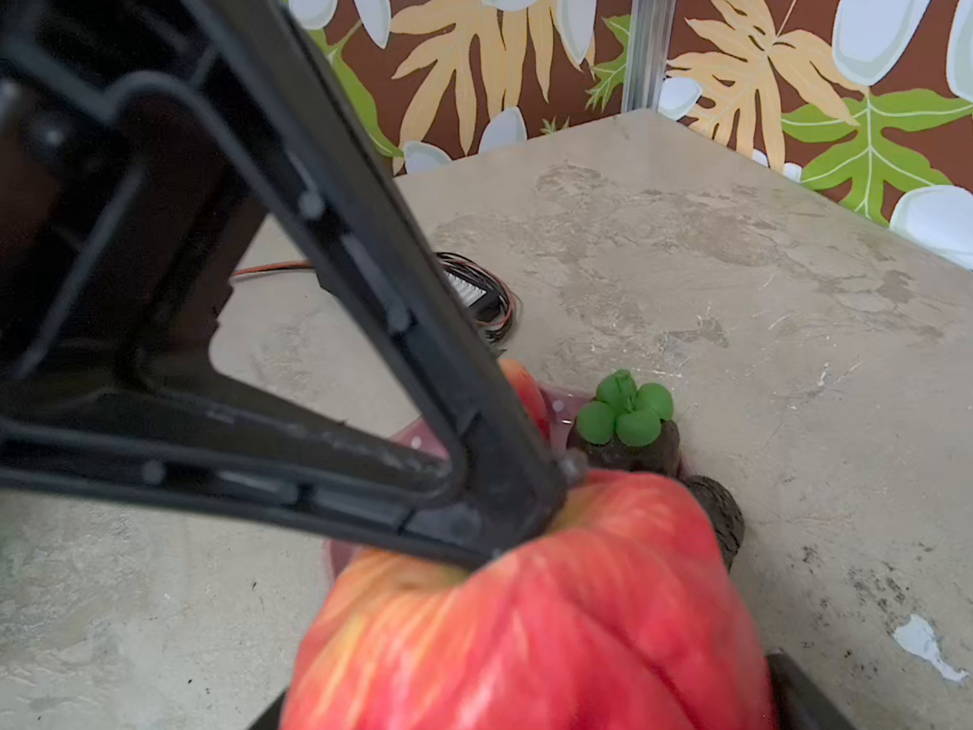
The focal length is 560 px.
Is the red apple seen at (523,696) positioned less than 5 cm from the arm's fingertips?
Yes

How far away is the green-topped mangosteen seen at (625,414) from the hand's fingertips?
18.6 cm

